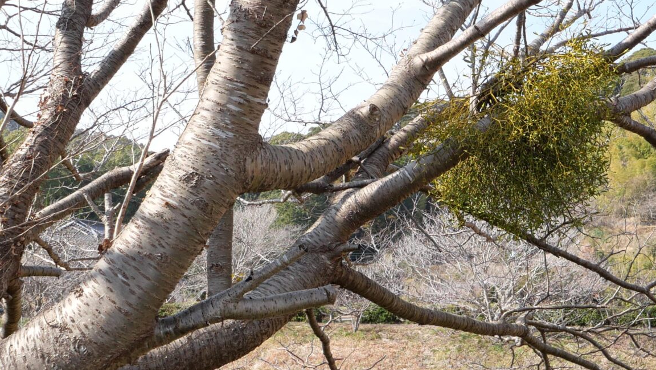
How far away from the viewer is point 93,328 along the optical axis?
204 centimetres

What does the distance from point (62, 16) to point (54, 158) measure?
0.71 metres

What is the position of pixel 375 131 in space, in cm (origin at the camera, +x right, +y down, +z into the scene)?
(16, -18, 262)

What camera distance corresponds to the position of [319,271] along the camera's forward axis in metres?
2.91

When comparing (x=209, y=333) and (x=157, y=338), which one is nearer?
(x=157, y=338)

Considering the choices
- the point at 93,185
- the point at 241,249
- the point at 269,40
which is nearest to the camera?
the point at 269,40

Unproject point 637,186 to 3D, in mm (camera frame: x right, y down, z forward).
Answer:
(11332, 44, 28039)

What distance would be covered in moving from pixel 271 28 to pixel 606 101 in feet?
5.98

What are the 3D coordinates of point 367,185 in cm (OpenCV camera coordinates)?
(16, 0, 307)

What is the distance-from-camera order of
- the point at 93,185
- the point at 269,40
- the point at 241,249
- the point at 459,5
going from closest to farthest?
1. the point at 269,40
2. the point at 459,5
3. the point at 93,185
4. the point at 241,249

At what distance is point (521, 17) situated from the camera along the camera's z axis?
425 centimetres

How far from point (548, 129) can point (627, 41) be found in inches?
27.2

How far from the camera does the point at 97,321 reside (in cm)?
203

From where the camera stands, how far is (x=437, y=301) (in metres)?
18.3

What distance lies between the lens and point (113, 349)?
204 cm

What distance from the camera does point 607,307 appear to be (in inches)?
166

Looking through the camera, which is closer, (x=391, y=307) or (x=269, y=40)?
(x=269, y=40)

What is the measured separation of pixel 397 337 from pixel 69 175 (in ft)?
57.3

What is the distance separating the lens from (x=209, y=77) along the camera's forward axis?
6.82 ft

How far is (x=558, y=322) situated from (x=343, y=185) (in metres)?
3.16

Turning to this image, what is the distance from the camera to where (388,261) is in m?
20.0

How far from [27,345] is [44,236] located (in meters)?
3.04

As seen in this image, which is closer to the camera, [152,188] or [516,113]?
[152,188]
